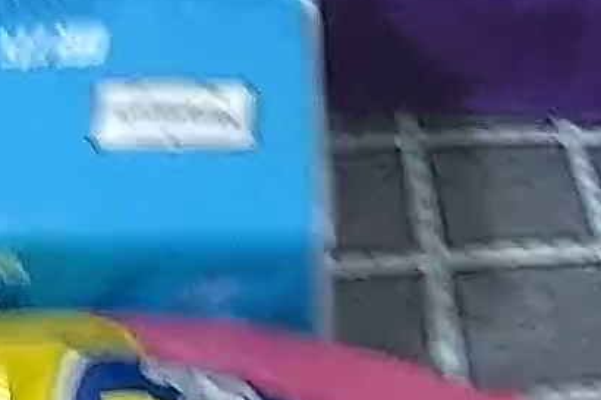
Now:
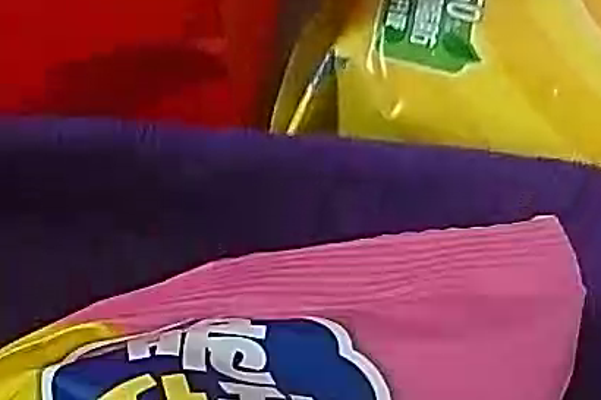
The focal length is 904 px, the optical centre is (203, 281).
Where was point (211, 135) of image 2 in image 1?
out of view
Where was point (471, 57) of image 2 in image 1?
out of view
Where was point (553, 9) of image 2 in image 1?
out of view
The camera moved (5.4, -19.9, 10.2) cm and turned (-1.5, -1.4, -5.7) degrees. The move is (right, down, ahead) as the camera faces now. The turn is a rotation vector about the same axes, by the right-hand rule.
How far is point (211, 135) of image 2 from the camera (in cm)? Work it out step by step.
In image 1: out of view, so can't triangulate
Depth ≈ 22.5 cm
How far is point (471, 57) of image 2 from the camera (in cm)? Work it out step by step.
In image 1: out of view, so can't triangulate
Depth ≈ 22.4 cm
